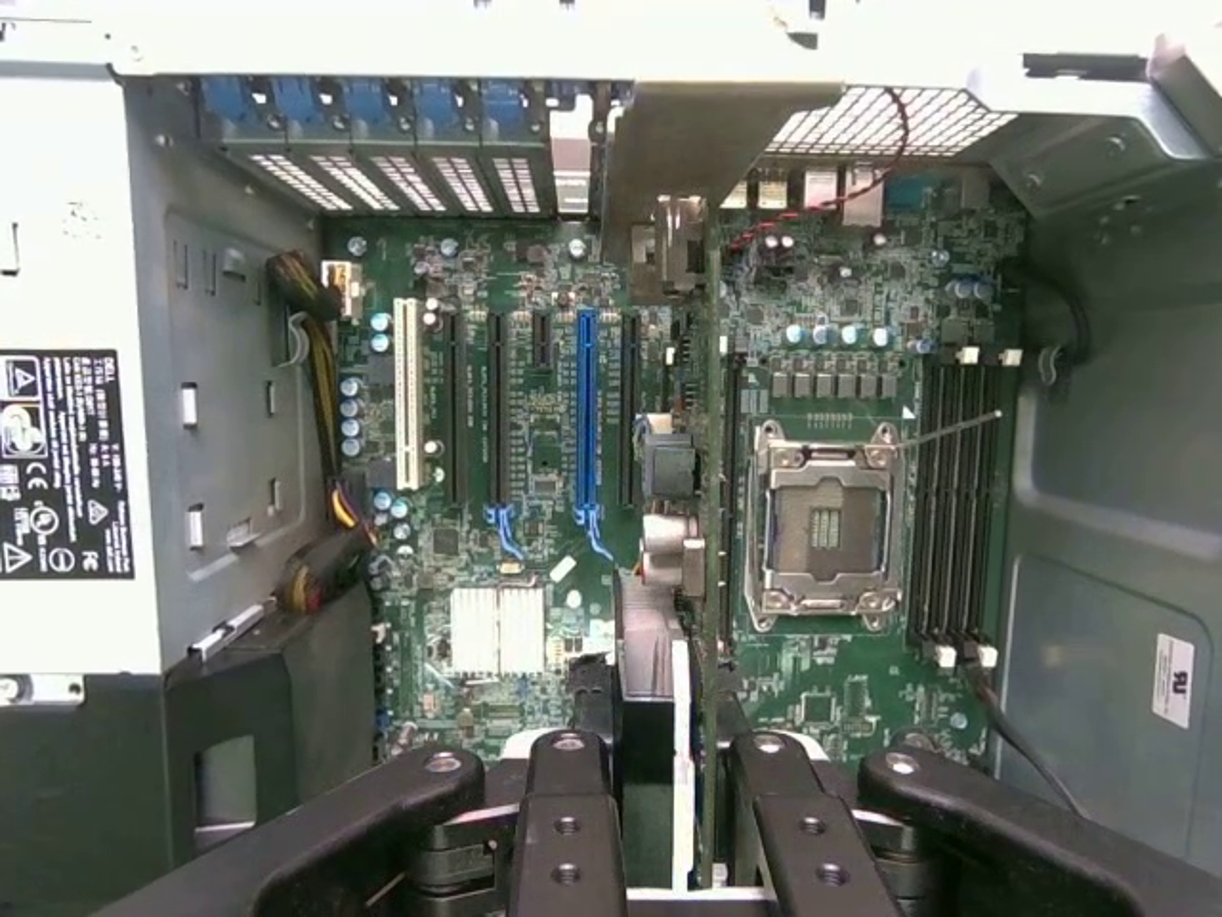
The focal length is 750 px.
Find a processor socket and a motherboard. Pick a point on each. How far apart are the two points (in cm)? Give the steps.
Processor socket: pixel (825, 514), depth ≈ 36.1 cm
Motherboard: pixel (524, 400), depth ≈ 35.2 cm
Offset in the image plane ≈ 15.4 cm
Depth offset = 36.1 - 35.2 = 0.9 cm
Straight-line distance = sqrt(offset in the image plane^2 + depth offset^2) = sqrt(15.4^2 + 0.9^2) = 15.4 cm
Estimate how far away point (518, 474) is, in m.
0.355
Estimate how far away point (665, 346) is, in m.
0.350
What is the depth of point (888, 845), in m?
0.097
